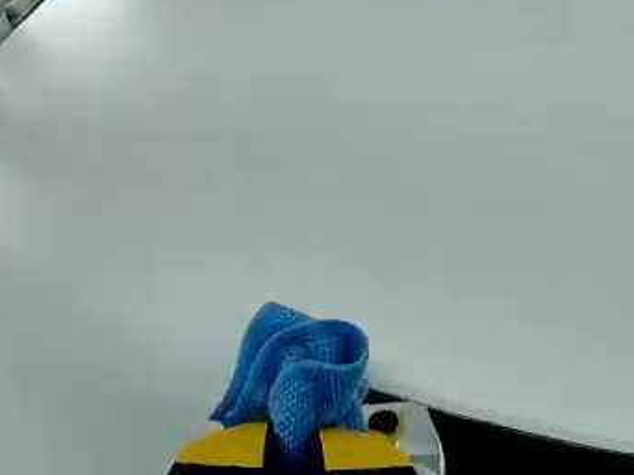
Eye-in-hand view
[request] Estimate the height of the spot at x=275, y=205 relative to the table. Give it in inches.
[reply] Its height is 0.0 in.
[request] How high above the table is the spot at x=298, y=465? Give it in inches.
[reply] It's 1.7 in up.
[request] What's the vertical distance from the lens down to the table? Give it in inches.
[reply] It's 5.8 in up.
